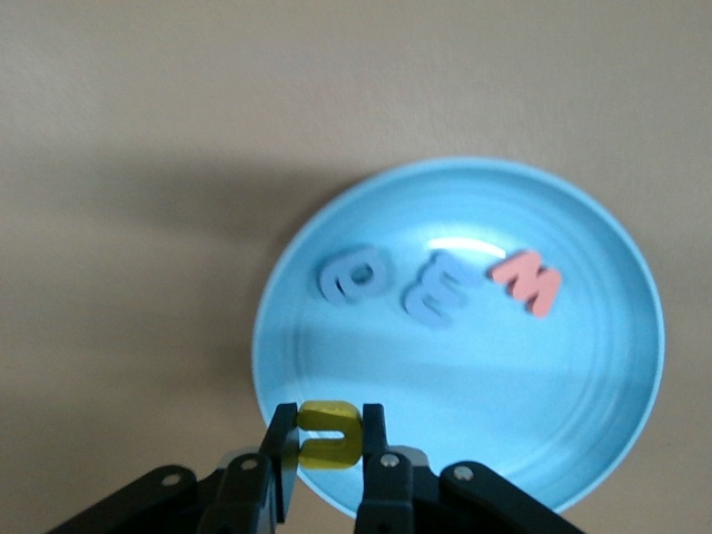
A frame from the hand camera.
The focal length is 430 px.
To pick up the red letter located at column 528, row 282, how wide is it across in mm? Just the number.
23
Can you tell me which is farther away, the yellow letter located at column 350, row 434 or the red letter located at column 528, row 282?
red letter
The red letter located at column 528, row 282 — how long is it in mm? Just the number.
32
Depth estimate for the blue plate, please. Report lengths in mm. Just the number.
226
Find the real distance, not the image one, between the blue plate located at column 579, row 423 and the yellow letter located at column 350, row 434. Report lengths in mm. Just the number.
145
